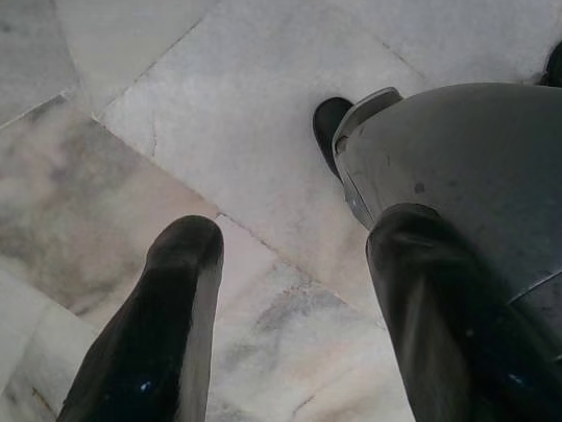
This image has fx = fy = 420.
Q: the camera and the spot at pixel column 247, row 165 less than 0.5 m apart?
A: No.
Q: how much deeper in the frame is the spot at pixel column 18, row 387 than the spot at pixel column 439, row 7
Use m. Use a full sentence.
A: The depth of the spot at pixel column 18, row 387 exceeds that of the spot at pixel column 439, row 7 by 0.171 m.
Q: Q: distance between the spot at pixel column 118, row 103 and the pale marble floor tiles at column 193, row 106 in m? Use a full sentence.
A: The vector from the spot at pixel column 118, row 103 to the pale marble floor tiles at column 193, row 106 has a length of 0.105 m.
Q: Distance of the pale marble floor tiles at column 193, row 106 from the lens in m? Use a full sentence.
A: The pale marble floor tiles at column 193, row 106 appears at a camera distance of 0.572 m.
